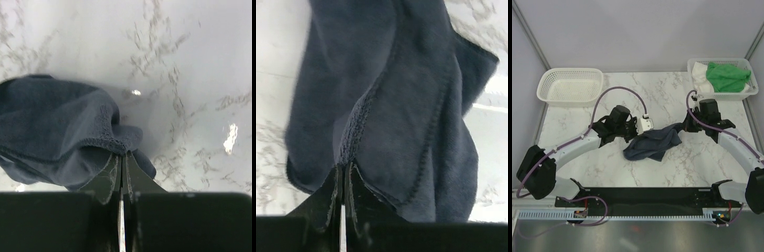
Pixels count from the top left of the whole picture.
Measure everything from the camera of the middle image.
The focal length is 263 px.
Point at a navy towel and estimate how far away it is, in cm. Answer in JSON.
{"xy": [397, 96], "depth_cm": 18.2}
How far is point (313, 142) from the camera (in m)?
0.238
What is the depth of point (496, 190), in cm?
22.6
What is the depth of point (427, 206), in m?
0.190
